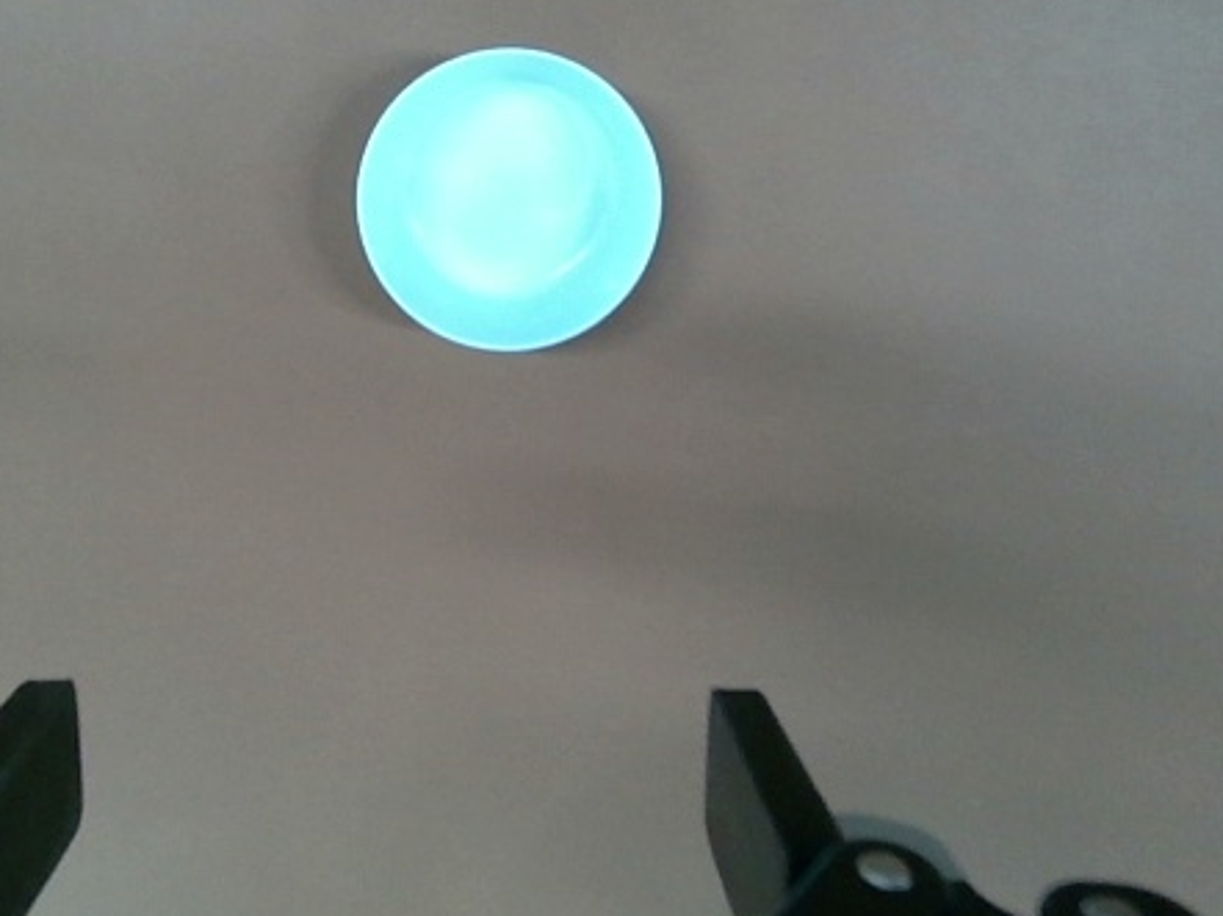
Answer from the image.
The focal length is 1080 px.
The width across the blue bowl seen at (504, 197) works out to 12.2 cm.
The blue bowl seen at (504, 197) appears at a camera distance of 46.1 cm.
